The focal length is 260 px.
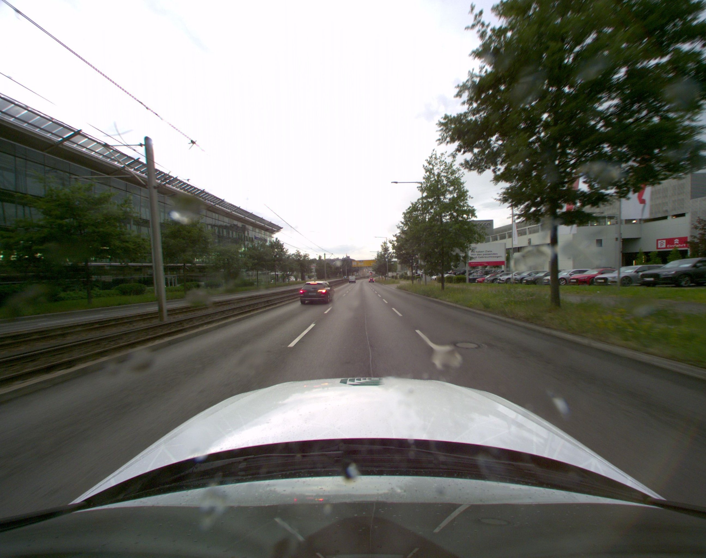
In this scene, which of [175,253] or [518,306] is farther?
[175,253]

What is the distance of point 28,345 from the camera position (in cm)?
722

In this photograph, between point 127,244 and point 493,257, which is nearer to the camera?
point 127,244

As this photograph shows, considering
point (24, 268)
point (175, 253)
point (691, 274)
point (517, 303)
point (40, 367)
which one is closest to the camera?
point (40, 367)

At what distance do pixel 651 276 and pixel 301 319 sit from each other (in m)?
21.0

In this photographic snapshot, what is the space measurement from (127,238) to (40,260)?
513cm

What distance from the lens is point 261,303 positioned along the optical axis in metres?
18.9

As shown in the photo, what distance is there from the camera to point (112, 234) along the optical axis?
20844 millimetres

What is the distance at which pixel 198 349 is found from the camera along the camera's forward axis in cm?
581

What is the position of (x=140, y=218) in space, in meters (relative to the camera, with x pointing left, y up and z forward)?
(19.49, 5.22, 23.66)

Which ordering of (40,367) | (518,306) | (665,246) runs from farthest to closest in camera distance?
(665,246)
(518,306)
(40,367)

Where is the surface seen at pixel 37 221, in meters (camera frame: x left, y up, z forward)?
(25.48, 4.38, 20.98)

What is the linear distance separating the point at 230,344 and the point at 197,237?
32211mm

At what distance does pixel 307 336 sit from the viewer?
23.4 feet

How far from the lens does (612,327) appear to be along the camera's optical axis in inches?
244

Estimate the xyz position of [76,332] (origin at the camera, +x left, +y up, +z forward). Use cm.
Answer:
(911, -176, 856)

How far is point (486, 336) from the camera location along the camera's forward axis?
6.77 m

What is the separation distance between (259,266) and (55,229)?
34.7 m

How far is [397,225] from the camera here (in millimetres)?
34073

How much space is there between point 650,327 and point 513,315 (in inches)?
143

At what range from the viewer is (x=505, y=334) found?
6.92 meters

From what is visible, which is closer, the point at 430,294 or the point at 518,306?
the point at 518,306

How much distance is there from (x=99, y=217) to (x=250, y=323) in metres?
20.4
